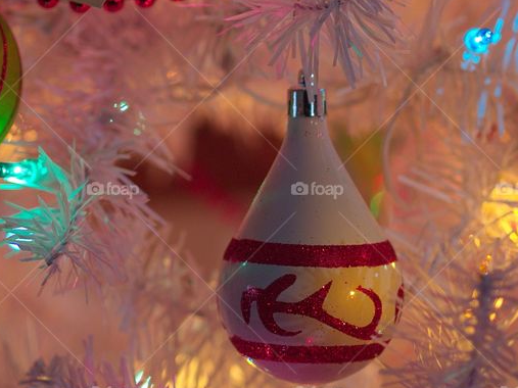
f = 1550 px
- In the real world, how long is the reflective ornament at pixel x=309, y=263?
- 91 millimetres
- Hey, how wide's the reflective ornament at pixel x=309, y=263?
- 53 millimetres
